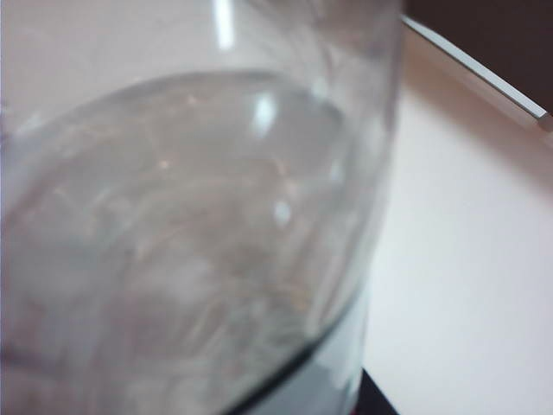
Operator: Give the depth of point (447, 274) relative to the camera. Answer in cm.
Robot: 37.9 centimeters
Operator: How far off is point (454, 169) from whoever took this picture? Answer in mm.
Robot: 440 millimeters
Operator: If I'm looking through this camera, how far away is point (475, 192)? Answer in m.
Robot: 0.432 meters
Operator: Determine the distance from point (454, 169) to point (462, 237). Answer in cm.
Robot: 8.3 centimeters
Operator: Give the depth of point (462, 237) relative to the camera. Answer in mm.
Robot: 402 millimeters
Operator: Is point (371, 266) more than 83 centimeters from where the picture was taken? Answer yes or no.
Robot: No
